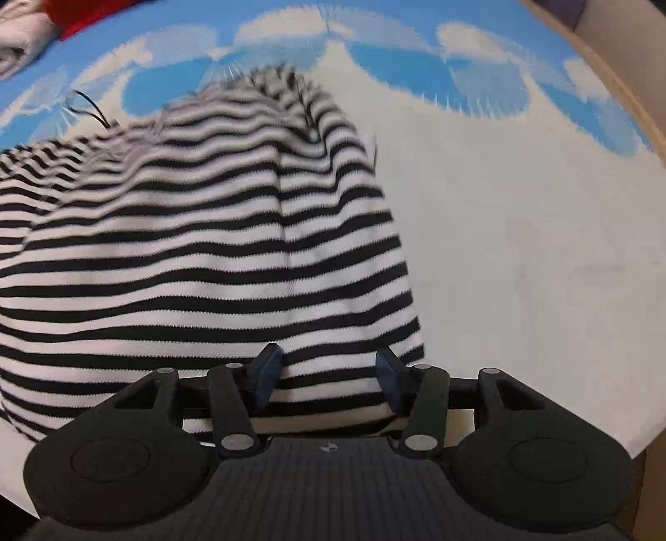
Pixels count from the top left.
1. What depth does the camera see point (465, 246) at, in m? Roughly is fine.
Around 0.21 meters
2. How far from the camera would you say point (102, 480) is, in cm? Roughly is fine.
Around 4 centimeters
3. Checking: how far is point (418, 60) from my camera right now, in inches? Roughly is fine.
Around 12 inches
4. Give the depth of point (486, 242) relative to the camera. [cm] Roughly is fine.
Around 21 centimeters
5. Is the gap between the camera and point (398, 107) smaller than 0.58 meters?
Yes
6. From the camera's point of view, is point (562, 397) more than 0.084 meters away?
Yes
